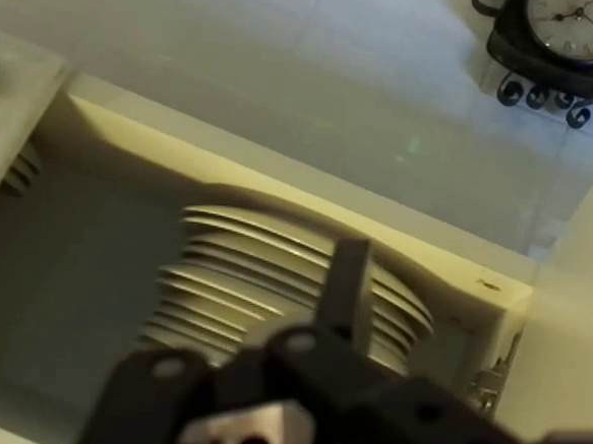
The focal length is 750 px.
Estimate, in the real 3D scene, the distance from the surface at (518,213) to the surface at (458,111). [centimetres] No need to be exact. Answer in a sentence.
A straight line from the surface at (518,213) to the surface at (458,111) would be 14 centimetres long.

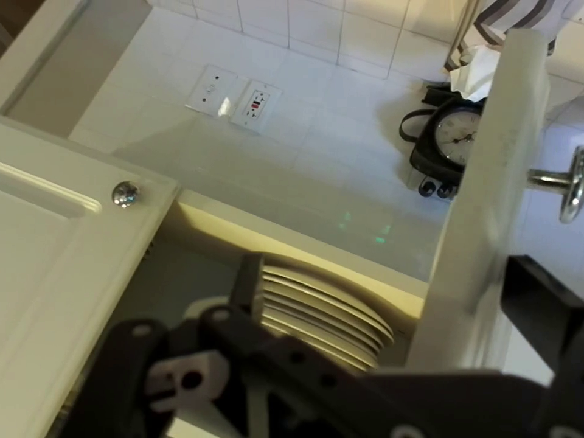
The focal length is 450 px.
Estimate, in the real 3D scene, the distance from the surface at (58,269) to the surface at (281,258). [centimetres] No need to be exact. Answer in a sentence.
A straight line from the surface at (58,269) to the surface at (281,258) would be 25 centimetres long.

